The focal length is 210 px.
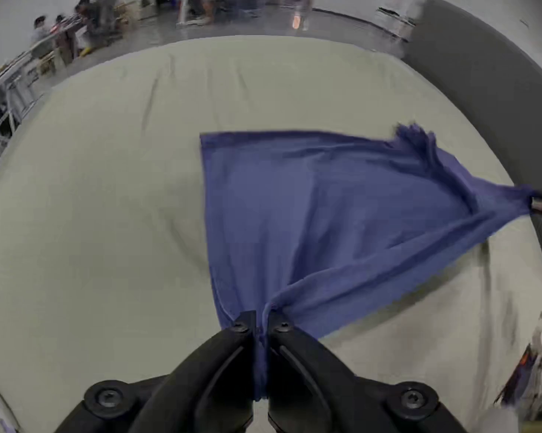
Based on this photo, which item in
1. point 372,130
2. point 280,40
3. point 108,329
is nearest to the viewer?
point 108,329

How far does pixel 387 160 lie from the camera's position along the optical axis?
1.134ft

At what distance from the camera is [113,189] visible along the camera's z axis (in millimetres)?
282

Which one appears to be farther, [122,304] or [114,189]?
[114,189]

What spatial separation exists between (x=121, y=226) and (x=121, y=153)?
0.522 ft

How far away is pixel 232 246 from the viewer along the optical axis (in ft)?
0.737

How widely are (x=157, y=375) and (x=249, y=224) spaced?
21.7 cm

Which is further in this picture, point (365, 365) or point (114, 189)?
point (114, 189)

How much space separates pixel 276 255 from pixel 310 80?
19.90 inches

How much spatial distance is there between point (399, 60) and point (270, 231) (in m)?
1.378

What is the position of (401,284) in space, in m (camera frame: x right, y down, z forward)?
(0.159, 0.081, 0.217)

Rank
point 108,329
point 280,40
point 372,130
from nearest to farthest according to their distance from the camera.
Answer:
1. point 108,329
2. point 372,130
3. point 280,40

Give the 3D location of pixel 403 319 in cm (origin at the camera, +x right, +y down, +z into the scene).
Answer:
(19.0, 14.5, 23.9)

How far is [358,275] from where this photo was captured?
0.196 meters

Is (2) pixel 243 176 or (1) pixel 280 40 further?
(1) pixel 280 40

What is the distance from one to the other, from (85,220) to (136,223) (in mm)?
105

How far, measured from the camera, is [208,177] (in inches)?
11.08

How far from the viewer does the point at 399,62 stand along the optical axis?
833 mm

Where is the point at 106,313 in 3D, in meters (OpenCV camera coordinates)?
(-0.212, 0.126, 0.199)

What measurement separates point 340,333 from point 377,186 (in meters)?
0.195

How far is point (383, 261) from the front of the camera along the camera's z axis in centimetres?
20.7

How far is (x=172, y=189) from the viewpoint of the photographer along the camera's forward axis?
0.294m

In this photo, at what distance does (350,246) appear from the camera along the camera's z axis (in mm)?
217
